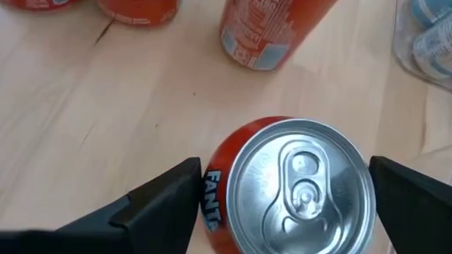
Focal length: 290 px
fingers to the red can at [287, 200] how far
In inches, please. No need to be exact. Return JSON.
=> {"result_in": 1}
